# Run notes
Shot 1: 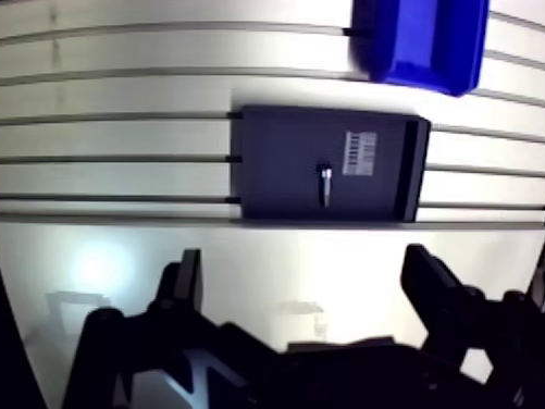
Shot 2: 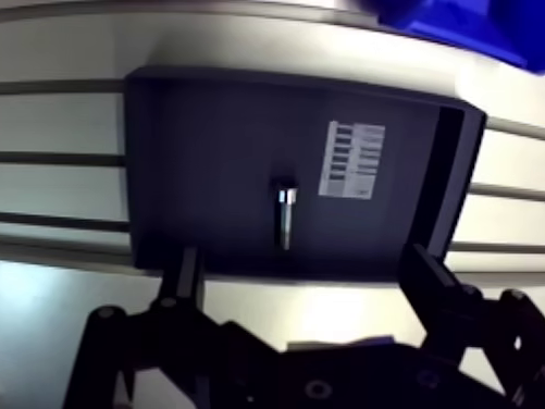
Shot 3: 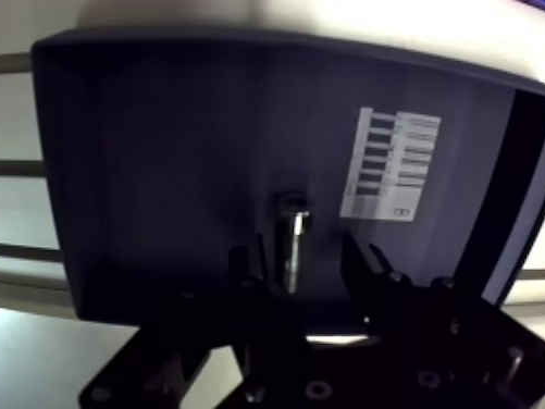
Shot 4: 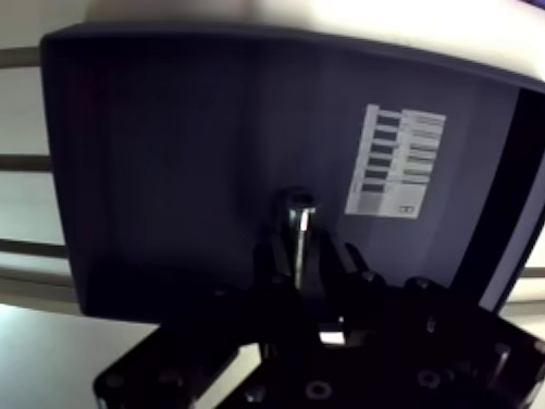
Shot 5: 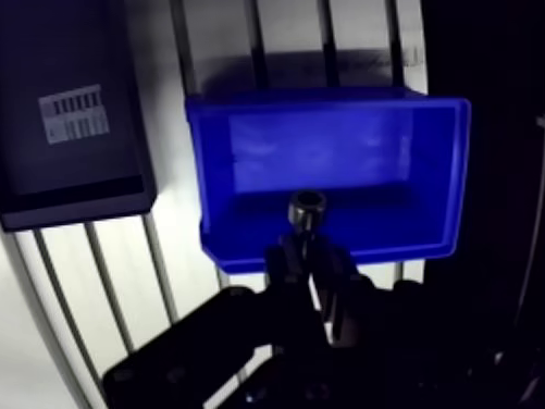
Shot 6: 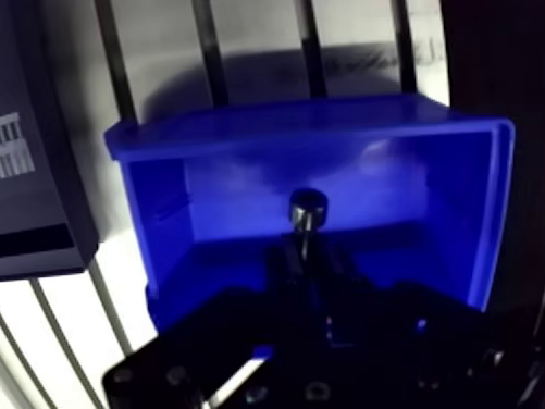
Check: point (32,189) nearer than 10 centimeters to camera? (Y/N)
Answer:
N
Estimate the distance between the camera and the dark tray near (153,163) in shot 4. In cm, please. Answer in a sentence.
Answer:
The dark tray near (153,163) in shot 4 is at a depth of 16.6 centimeters.
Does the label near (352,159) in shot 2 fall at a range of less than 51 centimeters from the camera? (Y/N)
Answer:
Y
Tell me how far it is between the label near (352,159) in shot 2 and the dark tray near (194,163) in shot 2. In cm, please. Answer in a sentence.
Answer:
The segment joining the label near (352,159) in shot 2 and the dark tray near (194,163) in shot 2 has a length of 9.8 centimeters.
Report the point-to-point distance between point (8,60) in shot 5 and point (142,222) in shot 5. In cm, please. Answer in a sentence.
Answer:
In the real scene, point (8,60) in shot 5 and point (142,222) in shot 5 are separated by 16.4 centimeters, point to point.
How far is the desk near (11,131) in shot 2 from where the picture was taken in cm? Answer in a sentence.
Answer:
Looking through the camera, the desk near (11,131) in shot 2 is about 23.8 centimeters away.
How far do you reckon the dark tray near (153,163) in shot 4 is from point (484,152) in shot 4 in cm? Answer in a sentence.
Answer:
The actual distance between the dark tray near (153,163) in shot 4 and point (484,152) in shot 4 is close to 14.5 centimeters.
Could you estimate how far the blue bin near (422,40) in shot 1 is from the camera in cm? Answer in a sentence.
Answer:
The camera sees the blue bin near (422,40) in shot 1 at a depth of 43.1 centimeters.
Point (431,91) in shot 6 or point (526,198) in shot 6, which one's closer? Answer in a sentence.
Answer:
In the comparison between point (526,198) in shot 6 and point (431,91) in shot 6, the closer to the camera is point (431,91) in shot 6.
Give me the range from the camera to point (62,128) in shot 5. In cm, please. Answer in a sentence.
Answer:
The range from the camera to point (62,128) in shot 5 is 27.2 centimeters.
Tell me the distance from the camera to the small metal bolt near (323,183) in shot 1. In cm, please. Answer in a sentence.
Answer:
The camera depth at the small metal bolt near (323,183) in shot 1 is 47.4 centimeters.
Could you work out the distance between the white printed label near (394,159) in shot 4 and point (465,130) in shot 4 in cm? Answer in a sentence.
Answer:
Point (465,130) in shot 4 lies at a distance from the white printed label near (394,159) in shot 4 of about 3.5 centimeters.
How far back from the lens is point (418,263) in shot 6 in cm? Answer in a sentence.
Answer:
Relative to the camera, point (418,263) in shot 6 sits at a depth of 22.1 centimeters.
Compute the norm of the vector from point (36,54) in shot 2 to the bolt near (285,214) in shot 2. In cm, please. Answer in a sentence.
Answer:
Point (36,54) in shot 2 and the bolt near (285,214) in shot 2 are 19.0 centimeters apart.
